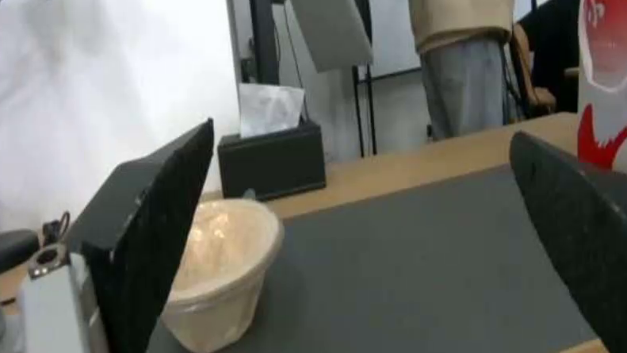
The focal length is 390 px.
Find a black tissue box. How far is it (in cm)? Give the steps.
Location: (280, 164)
Endpoints: (220, 172), (324, 155)
Span in pixels = sqrt((324 - 220)**2 + (172 - 155)**2) = 105 px
Physical span ~ 19.6 cm
Depth = focal length * physical span / span in pixels = 390 * 19.6 / 105 = 72.8 cm
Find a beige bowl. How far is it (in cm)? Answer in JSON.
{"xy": [237, 233], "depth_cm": 46.5}
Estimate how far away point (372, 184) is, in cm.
73.7
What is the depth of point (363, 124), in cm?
313.8
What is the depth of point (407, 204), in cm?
61.8
